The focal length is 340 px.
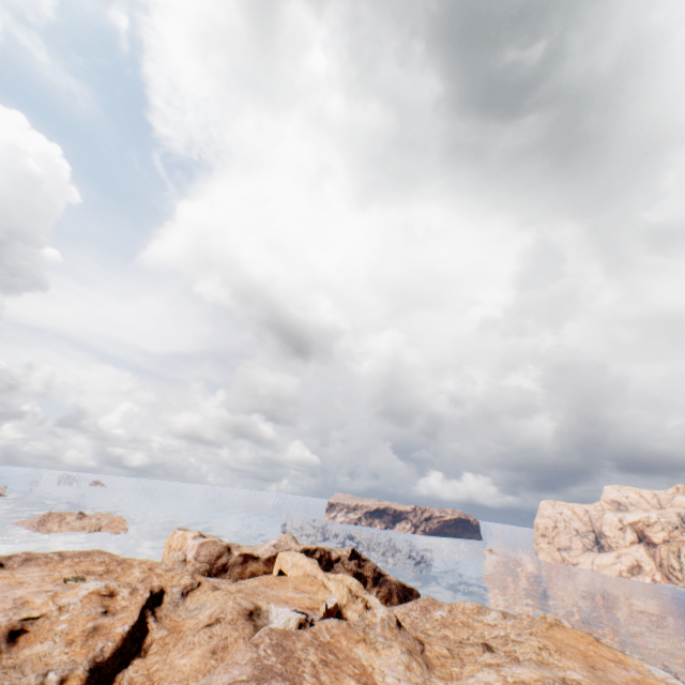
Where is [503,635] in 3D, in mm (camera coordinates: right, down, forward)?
(16094, 29246, 34219)

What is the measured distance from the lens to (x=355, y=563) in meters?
72.2

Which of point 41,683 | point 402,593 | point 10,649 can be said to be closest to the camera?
point 41,683

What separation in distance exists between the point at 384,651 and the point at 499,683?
8.25 meters

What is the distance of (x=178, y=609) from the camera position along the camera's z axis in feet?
109

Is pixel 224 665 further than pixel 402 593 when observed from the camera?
No

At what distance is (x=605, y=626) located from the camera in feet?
251

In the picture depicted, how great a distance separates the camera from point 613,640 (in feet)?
225

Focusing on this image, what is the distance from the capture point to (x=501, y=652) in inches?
1192

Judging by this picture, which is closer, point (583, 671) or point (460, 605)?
point (583, 671)

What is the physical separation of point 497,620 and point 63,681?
3911 centimetres

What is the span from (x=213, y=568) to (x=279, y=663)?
41915 millimetres

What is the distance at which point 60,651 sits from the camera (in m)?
23.0

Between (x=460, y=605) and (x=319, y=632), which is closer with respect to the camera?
(x=319, y=632)

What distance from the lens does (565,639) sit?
3134 cm

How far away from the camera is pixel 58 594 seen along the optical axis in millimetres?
30516

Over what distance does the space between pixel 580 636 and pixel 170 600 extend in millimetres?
39713

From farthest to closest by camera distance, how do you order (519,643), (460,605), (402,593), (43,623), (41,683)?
(402,593) > (460,605) > (519,643) > (43,623) > (41,683)

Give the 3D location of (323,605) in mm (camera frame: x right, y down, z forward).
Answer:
(-2116, 29681, 38688)

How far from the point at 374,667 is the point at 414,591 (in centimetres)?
6285

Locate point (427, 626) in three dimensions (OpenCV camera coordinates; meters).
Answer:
(9.07, 30.28, 36.50)

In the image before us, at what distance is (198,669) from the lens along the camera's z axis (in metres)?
23.2

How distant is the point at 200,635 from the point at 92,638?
7427mm
